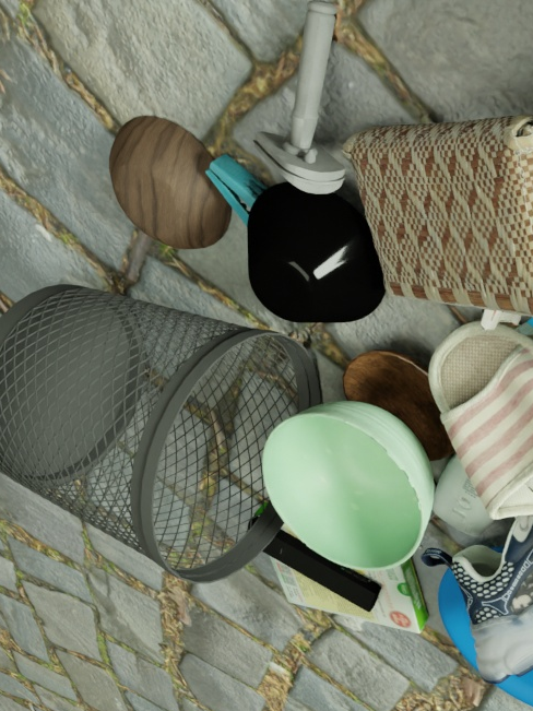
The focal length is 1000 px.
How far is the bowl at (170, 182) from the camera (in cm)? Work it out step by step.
Edge pixels: (171, 121), (172, 248)
True size across the view ~ 10.4 cm
Size in the image = sqrt((172 - 171)**2 + (248 - 121)**2) = 127 px
Depth = focal length * true size / size in the image = 1000 * 10.4 / 127 = 81.9 cm
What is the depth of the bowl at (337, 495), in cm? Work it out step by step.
Edge pixels: (264, 484), (434, 484)
True size across the view ~ 14.2 cm
Size in the image = 434 - 264 = 170 px
Depth = focal length * true size / size in the image = 1000 * 14.2 / 170 = 83.5 cm
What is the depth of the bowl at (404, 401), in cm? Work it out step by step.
Edge pixels: (344, 371), (454, 453)
True size across the view ~ 11.4 cm
Size in the image = sqrt((454 - 344)**2 + (453 - 371)**2) = 137 px
Depth = focal length * true size / size in the image = 1000 * 11.4 / 137 = 83.2 cm
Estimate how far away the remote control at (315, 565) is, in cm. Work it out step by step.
Edge pixels: (272, 538), (377, 599)
True size across the view ~ 12.2 cm
Size in the image = sqrt((377 - 272)**2 + (599 - 538)**2) = 121 px
Depth = focal length * true size / size in the image = 1000 * 12.2 / 121 = 100.8 cm
